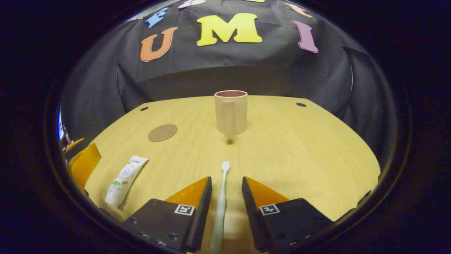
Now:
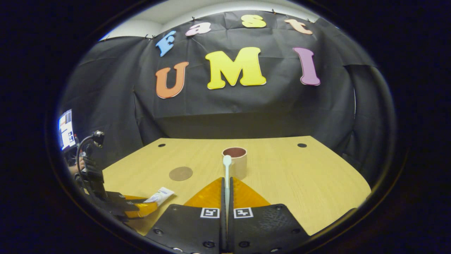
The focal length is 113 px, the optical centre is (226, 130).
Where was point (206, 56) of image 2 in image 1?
[198, 20]
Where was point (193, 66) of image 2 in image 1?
[183, 29]
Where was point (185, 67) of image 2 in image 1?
[174, 31]
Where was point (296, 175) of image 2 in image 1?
[304, 130]
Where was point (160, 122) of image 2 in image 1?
[143, 87]
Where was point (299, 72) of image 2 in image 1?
[297, 38]
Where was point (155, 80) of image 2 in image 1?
[140, 47]
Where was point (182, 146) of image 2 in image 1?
[166, 106]
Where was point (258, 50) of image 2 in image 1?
[255, 16]
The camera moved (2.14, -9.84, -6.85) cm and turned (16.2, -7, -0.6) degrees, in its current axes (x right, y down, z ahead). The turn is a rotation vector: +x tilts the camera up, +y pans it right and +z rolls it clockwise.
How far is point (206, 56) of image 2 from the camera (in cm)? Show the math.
Match in image 1: (198, 20)
Lens distortion: too large to triangulate
Depth by eye ≈ 60.6 cm
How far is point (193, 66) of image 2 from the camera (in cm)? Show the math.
Match in image 1: (183, 29)
Lens distortion: too large to triangulate
Depth by eye ≈ 64.8 cm
